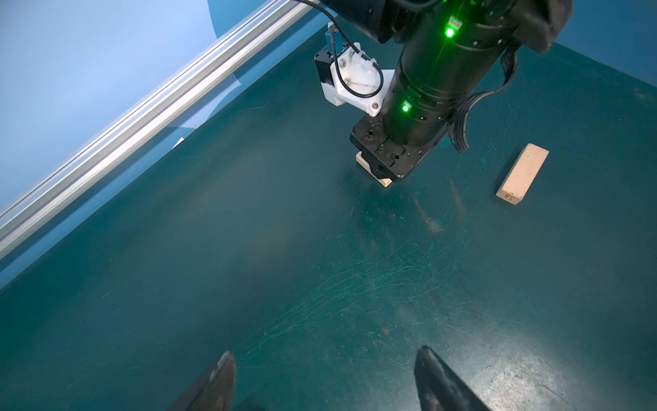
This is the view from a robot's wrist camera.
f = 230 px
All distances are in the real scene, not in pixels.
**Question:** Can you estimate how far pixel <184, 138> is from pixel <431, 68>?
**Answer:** 0.408 m

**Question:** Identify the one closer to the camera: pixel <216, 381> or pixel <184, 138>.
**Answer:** pixel <216, 381>

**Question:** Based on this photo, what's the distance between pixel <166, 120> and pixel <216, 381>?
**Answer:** 0.376 m

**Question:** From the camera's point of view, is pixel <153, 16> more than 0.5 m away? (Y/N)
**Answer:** N

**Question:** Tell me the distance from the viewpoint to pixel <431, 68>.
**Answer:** 0.156 m

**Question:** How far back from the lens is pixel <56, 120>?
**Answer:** 0.303 m

